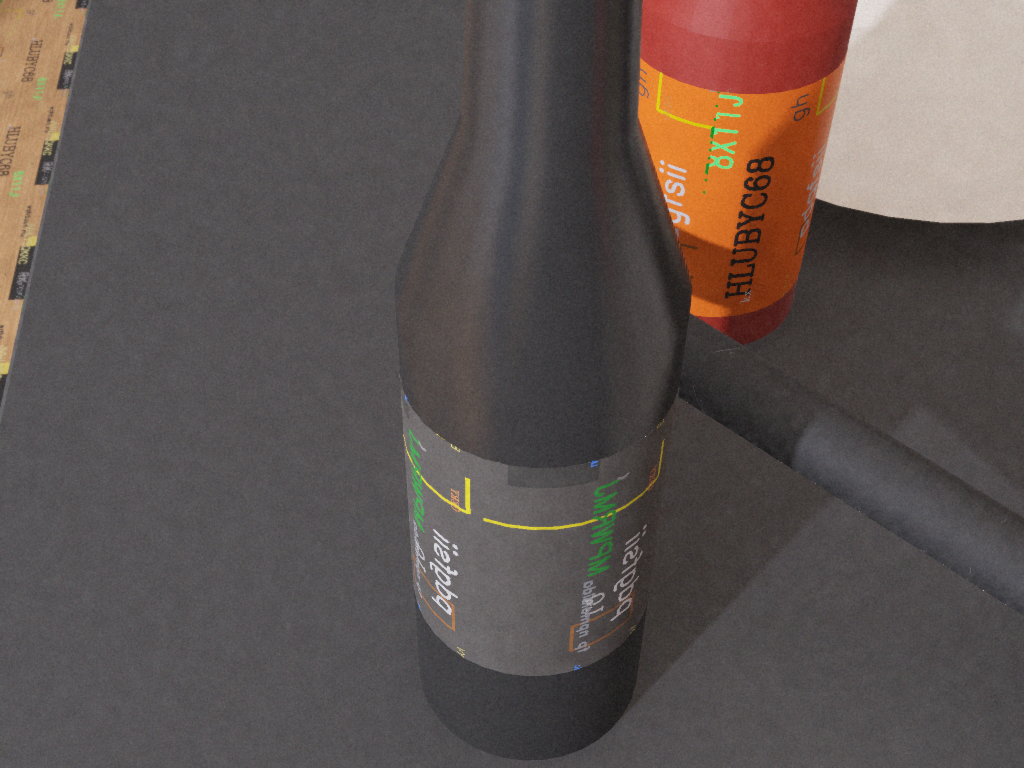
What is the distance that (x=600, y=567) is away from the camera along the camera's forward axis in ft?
0.957

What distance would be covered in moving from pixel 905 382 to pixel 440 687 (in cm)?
19.9

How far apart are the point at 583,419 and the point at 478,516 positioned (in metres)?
0.038

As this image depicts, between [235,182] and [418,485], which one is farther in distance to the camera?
[235,182]

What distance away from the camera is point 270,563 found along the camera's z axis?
1.274 ft

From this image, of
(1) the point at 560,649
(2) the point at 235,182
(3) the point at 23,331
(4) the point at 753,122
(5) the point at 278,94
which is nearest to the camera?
(1) the point at 560,649

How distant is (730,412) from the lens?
14.19 inches

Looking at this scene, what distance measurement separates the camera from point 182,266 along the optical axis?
48.2 centimetres

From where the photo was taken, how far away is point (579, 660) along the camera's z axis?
1.035ft

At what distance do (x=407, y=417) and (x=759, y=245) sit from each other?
0.602 feet

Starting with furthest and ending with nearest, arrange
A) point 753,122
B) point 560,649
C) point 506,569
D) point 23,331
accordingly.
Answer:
point 23,331 → point 753,122 → point 560,649 → point 506,569

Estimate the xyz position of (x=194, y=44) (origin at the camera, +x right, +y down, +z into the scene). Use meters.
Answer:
(-0.141, -0.151, 0.589)

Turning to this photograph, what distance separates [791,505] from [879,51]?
267mm

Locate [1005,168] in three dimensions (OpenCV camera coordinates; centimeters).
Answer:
(19.5, -8.5, 52.5)

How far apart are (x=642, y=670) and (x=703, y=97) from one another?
16.5 centimetres

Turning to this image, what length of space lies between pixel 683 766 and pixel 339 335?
0.193 metres

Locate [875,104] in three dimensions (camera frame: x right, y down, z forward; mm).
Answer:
(152, -117, 555)

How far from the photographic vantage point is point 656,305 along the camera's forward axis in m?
0.250

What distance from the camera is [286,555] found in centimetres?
39.1

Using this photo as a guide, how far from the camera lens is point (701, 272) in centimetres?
43.1

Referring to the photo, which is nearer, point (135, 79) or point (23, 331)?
point (23, 331)

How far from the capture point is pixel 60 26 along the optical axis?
1.805m
